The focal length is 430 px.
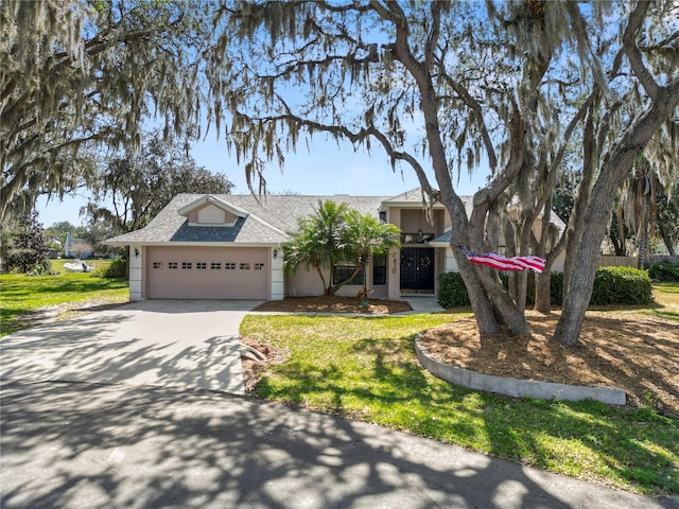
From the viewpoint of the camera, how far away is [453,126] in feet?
37.4

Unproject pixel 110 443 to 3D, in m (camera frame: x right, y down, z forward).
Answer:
(-2.14, 1.77, 4.02)

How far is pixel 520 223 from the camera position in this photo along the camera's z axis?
11.1 metres

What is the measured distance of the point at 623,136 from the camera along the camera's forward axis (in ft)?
22.1

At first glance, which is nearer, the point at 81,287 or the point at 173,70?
the point at 173,70

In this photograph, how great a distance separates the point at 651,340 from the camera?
25.1ft

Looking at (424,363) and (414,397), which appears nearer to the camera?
(414,397)

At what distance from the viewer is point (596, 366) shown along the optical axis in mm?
6168

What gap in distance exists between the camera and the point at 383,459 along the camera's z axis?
3.82 m

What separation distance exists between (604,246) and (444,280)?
35552 mm

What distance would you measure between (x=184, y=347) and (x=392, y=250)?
9178 mm

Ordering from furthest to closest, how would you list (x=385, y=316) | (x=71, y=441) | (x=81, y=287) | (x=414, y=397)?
(x=81, y=287), (x=385, y=316), (x=414, y=397), (x=71, y=441)

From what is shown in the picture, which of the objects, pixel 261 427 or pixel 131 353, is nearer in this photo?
pixel 261 427

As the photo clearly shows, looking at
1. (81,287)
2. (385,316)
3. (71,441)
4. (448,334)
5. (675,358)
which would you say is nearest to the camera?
(71,441)

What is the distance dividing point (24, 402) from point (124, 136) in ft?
33.0

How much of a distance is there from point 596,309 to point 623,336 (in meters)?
5.87

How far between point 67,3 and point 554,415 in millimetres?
10373

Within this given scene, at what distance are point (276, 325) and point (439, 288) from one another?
6298mm

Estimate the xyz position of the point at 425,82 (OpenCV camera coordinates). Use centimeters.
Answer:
(159, -317, 790)

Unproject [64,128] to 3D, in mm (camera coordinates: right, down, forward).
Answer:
(-8755, -3998, 13672)

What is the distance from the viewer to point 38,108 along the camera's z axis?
33.5 ft

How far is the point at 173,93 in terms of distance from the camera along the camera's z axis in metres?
11.4

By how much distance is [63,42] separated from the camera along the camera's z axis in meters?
8.22
